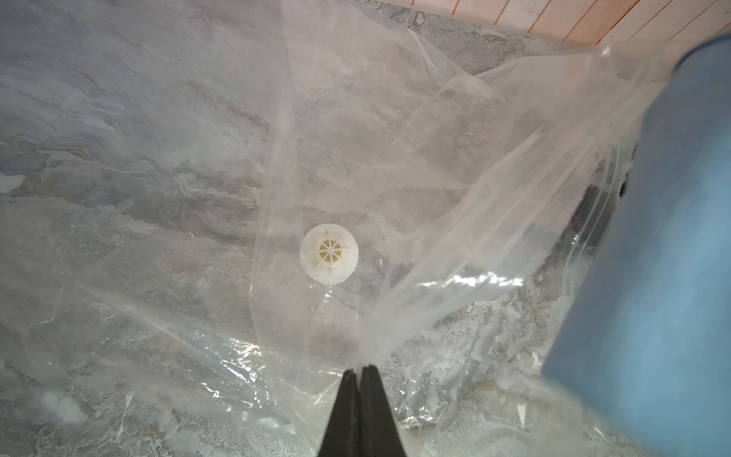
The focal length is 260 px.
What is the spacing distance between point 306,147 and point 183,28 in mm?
193

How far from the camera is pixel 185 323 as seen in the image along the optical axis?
20.3 centimetres

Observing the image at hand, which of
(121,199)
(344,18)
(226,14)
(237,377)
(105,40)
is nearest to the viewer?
(237,377)

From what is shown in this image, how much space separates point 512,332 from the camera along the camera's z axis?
25.8 centimetres

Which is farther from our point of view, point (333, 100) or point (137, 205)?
point (333, 100)

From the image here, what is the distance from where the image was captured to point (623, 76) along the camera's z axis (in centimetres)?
43.0

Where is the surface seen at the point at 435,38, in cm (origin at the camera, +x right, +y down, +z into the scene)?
(9.8, -24.9, 36.8)

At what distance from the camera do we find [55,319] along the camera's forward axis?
0.19 meters

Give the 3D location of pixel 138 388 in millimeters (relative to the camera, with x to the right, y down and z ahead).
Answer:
(-167, 110, 184)

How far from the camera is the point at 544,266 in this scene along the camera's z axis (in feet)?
0.95

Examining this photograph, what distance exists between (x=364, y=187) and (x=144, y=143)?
0.21 metres

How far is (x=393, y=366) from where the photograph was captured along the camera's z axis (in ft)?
0.74

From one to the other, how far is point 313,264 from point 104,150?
21.4 cm

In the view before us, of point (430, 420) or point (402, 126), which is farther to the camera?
point (402, 126)

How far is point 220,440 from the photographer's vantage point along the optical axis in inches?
7.28

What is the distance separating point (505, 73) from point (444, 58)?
0.303ft

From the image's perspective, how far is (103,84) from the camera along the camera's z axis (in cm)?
25.0

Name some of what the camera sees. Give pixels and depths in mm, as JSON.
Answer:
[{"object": "vacuum bag", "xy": [436, 197], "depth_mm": 287}]
